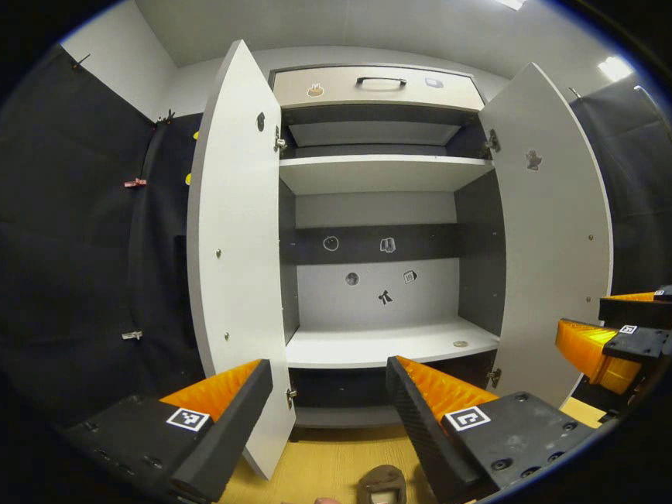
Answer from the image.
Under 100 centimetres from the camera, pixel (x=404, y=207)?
yes
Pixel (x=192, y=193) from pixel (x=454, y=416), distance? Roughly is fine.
26 centimetres
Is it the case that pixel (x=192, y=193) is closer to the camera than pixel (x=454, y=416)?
no
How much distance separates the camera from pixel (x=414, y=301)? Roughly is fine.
71 centimetres
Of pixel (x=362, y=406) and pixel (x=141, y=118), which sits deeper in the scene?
pixel (x=141, y=118)
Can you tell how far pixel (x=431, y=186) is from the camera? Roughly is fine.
64 centimetres
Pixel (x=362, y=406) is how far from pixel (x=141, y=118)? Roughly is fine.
152 centimetres
